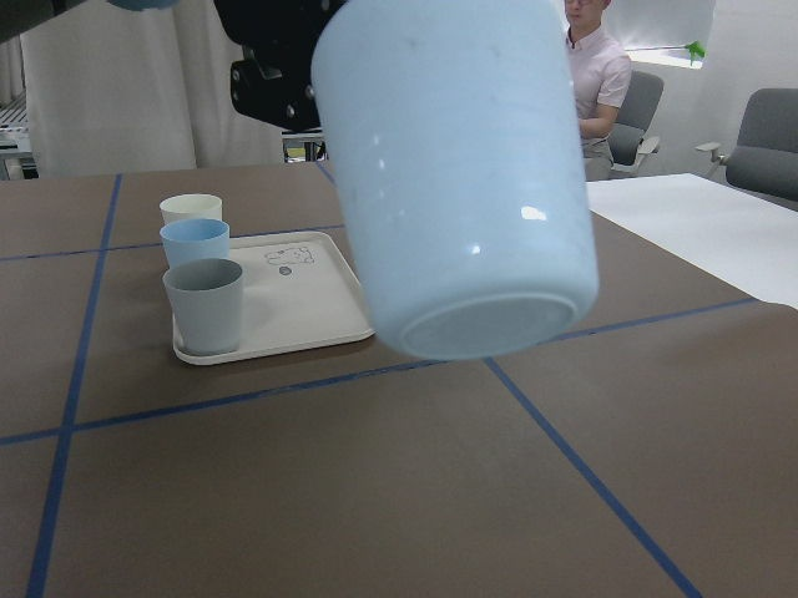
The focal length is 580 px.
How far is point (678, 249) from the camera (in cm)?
115.3
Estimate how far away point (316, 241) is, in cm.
87.0
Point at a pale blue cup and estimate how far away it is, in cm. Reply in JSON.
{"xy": [192, 239], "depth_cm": 70.3}
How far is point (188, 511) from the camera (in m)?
0.422
